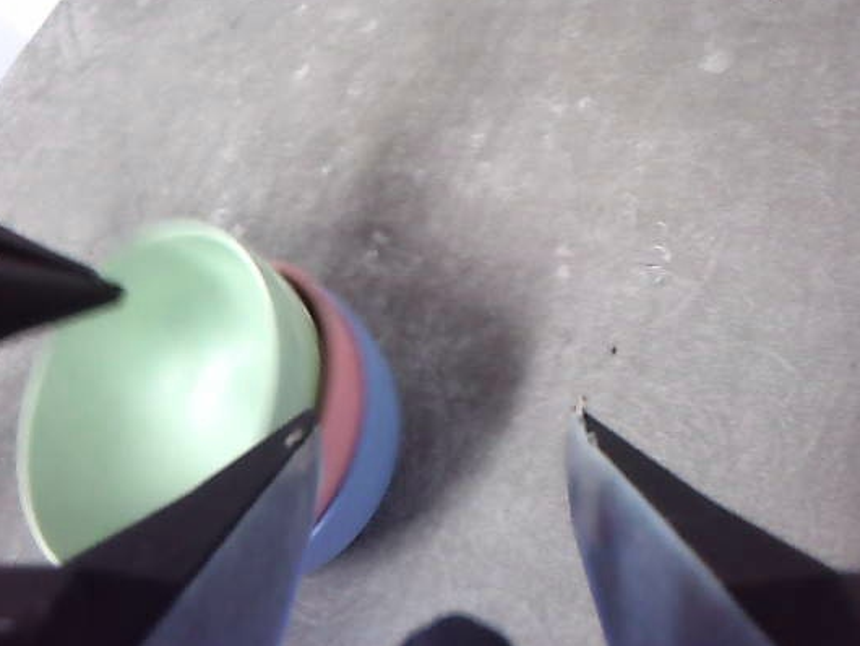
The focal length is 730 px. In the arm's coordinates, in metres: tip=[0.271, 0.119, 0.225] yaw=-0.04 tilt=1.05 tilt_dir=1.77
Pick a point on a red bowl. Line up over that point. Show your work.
Red bowl: pixel (338, 388)
Spot straight below the gripper: (636, 644)
Gap right in the image ≈ -0.088 m
Gap up in the image ≈ 0.080 m
Image right, in the arm's axes = (cos(yaw), sin(yaw)) = (cos(-0.04), sin(-0.04)) = (0.999, -0.040)
Image up, in the arm's axes = (-sin(yaw), cos(yaw)) = (0.040, 0.999)
Move = gap right × image right + gap up × image up = -0.088 × (0.999, -0.040) + 0.080 × (0.040, 0.999) = (-0.085, 0.083) m
Goal = tip + move = (0.271, 0.119) + (-0.085, 0.083) = (0.186, 0.202) m
Length of the move = √((-0.085)² + 0.083²) = 0.119 m
Lined up before moving (within 0.02 m)? 0.119 ≥ 0.02, so no
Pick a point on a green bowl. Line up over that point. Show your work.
Green bowl: pixel (158, 388)
Spot straight below the gripper: (636, 644)
Gap right in the image ≈ -0.190 m
Gap up in the image ≈ 0.104 m
Image right, in the arm's axes = (cos(yaw), sin(yaw)) = (cos(-0.04), sin(-0.04)) = (0.999, -0.040)
Image up, in the arm's axes = (-sin(yaw), cos(yaw)) = (0.040, 0.999)
Move = gap right × image right + gap up × image up = -0.190 × (0.999, -0.040) + 0.104 × (0.040, 0.999) = (-0.186, 0.111) m
Goal = tip + move = (0.271, 0.119) + (-0.186, 0.111) = (0.085, 0.230) m
Length of the move = √((-0.186)² + 0.111²) = 0.217 m
Lined up before moving (within 0.02 m)? 0.217 ≥ 0.02, so no
